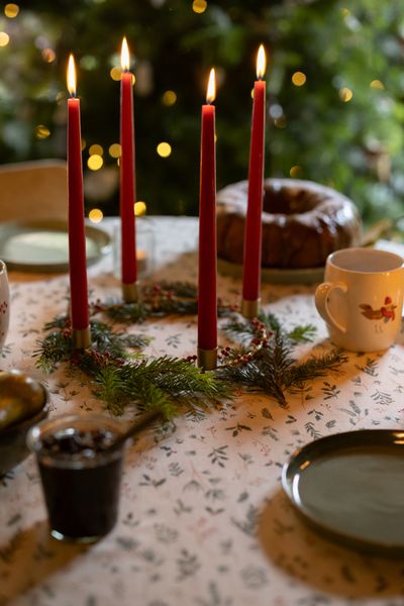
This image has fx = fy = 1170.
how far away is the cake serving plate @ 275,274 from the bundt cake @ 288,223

6.4 cm.

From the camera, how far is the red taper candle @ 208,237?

111.0 cm.

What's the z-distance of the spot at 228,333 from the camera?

128.4 cm.

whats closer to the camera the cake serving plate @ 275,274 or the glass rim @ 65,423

The glass rim.

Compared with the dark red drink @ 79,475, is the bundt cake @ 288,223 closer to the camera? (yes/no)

No.

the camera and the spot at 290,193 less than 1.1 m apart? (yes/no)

No.

